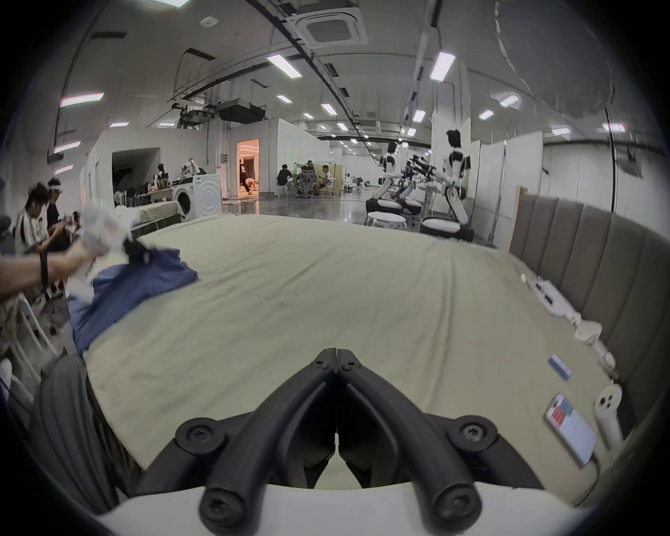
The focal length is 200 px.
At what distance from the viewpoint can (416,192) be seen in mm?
4875

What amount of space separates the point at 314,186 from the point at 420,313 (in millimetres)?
6879

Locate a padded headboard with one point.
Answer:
[588, 260]

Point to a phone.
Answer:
[570,427]

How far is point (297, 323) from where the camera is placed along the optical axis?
32.8 cm

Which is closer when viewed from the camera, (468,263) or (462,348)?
(462,348)

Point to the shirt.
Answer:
[137,287]

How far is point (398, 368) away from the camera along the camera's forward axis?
0.820 ft

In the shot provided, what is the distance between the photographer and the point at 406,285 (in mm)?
473

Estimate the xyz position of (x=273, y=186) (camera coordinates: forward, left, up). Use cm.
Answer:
(682.5, 230.1, 308.3)

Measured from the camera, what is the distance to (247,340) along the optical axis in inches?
10.96

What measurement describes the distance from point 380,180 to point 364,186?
309.9cm

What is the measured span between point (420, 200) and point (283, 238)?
16.986ft

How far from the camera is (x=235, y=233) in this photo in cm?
81.4

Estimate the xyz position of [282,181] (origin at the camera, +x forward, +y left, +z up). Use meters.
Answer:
(6.289, 1.789, 2.976)

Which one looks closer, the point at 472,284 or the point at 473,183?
the point at 472,284

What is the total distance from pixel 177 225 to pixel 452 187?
2761 mm

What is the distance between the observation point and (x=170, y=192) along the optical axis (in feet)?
7.289

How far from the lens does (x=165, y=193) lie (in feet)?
7.322

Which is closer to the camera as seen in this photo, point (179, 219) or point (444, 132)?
point (179, 219)
